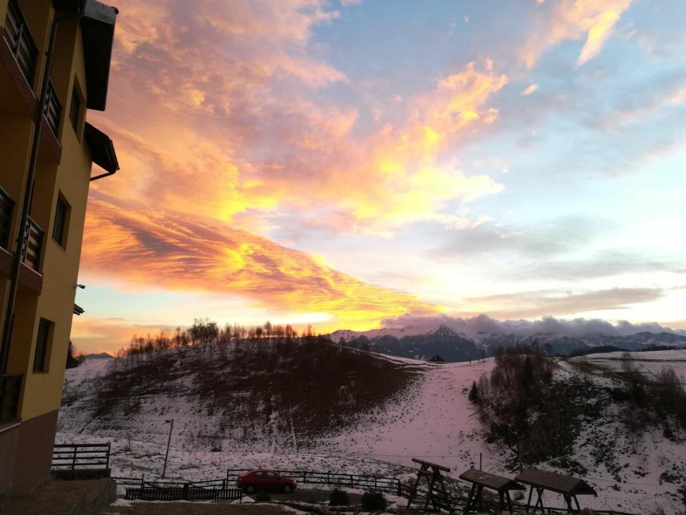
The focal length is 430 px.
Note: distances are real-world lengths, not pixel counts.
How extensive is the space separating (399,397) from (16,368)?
68.2 metres

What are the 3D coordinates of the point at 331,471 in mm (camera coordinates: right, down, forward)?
(-984, 18906, 38156)

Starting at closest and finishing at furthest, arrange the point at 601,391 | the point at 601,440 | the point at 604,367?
the point at 601,440
the point at 601,391
the point at 604,367

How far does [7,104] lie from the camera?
9641 mm

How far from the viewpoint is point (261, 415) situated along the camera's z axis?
69562 millimetres

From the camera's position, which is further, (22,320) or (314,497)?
(314,497)

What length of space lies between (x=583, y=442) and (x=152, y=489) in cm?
4323

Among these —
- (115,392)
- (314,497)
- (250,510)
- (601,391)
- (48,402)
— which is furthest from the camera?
(115,392)

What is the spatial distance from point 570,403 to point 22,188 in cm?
6042

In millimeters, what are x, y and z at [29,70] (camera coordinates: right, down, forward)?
(-7524, -4492, 10367)

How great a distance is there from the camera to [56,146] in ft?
37.7

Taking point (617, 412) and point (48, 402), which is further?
point (617, 412)

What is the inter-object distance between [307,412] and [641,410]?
4534 cm

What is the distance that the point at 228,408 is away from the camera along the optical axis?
72062 millimetres

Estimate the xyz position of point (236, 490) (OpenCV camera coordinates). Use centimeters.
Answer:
(-664, 1459, 2706)

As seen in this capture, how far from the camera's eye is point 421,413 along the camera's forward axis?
218ft

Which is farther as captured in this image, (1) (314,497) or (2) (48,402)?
(1) (314,497)

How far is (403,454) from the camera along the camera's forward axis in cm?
5322

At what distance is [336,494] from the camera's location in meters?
24.8

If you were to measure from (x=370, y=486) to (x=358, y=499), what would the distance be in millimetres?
6949

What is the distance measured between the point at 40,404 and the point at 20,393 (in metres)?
1.94

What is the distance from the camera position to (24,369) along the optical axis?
11.1 m

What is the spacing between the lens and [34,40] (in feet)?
34.6
